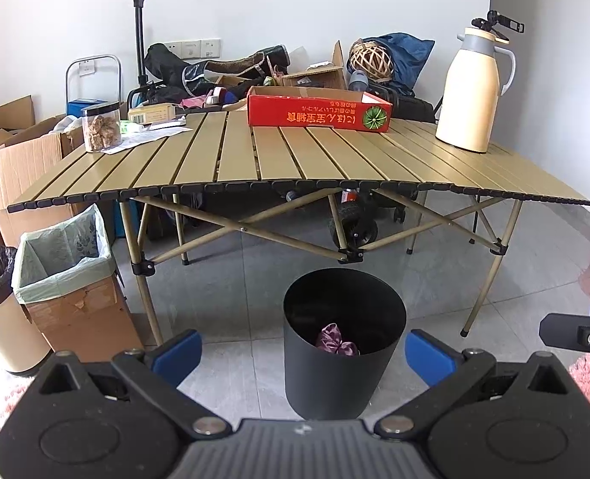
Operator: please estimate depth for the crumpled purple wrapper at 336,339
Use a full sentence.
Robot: Relative to the camera, the crumpled purple wrapper at 336,339 sits at a depth of 69 cm.
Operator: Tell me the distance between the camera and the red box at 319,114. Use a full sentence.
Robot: From the lens, the red box at 319,114 is about 69 cm away.
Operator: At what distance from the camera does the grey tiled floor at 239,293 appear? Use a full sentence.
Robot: The estimated depth of the grey tiled floor at 239,293 from the camera is 97 cm.
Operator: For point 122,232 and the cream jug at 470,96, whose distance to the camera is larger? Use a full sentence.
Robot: Between point 122,232 and the cream jug at 470,96, the greater distance from the camera belongs to point 122,232.
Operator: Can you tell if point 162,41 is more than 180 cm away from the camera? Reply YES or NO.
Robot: NO
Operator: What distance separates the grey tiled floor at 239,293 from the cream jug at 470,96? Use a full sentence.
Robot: Measured point to point, the grey tiled floor at 239,293 and the cream jug at 470,96 are 85 cm apart.
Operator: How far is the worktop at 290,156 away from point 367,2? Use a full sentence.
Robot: The segment joining the worktop at 290,156 and point 367,2 has a length of 125 cm.
